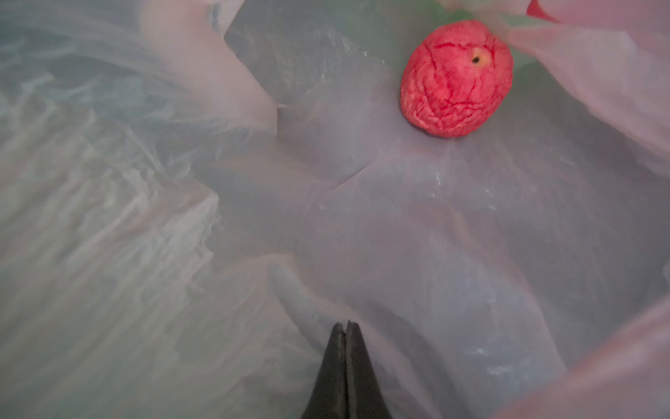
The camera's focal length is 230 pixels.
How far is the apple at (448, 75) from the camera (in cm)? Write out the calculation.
Real size ~ 7.3 cm
Opposite edges: (417, 47), (491, 114)
Size in pixels = sqrt((491 - 417)**2 + (114 - 47)**2) = 100 px
Depth = focal length * real size / size in pixels = 230 * 7.3 / 100 = 16.8 cm
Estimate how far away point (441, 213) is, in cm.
17.1
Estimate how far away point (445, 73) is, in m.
0.163
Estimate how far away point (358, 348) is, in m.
0.081
